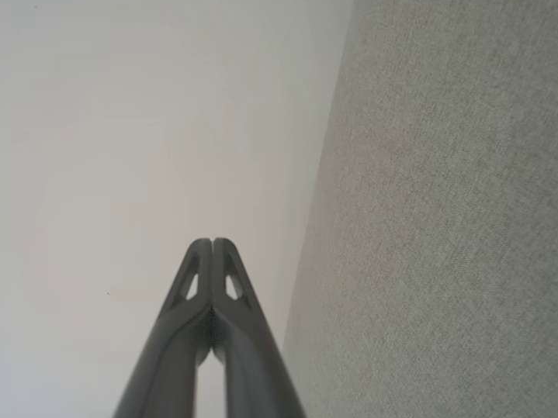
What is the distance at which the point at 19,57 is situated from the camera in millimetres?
422

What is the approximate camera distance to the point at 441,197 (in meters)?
0.216

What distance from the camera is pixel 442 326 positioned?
22.0 cm

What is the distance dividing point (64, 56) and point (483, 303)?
1.625 ft

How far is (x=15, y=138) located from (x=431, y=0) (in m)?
0.497

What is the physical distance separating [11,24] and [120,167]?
22.7 cm

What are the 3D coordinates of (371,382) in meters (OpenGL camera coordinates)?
(0.064, -0.124, -0.299)

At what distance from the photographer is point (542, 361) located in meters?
0.166

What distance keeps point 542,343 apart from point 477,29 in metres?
0.136

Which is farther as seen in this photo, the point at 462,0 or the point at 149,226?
the point at 149,226

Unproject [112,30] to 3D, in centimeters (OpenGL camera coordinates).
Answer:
(-20.9, 22.6, -44.1)

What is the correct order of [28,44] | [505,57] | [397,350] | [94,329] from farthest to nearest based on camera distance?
[94,329], [28,44], [397,350], [505,57]

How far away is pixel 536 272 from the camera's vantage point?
16.6cm

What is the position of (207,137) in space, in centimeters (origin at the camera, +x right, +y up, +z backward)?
(-10.1, 10.2, -53.2)

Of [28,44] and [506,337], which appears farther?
[28,44]

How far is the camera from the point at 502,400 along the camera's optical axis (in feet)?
0.608

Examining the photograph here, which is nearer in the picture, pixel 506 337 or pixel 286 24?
pixel 506 337

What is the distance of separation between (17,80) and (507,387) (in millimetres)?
551

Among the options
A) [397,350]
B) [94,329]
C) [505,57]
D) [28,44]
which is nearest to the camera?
[505,57]

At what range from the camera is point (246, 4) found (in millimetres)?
472

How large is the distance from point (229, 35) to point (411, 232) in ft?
1.202

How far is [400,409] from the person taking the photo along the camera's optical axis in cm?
26.2

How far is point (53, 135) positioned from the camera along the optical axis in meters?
0.473
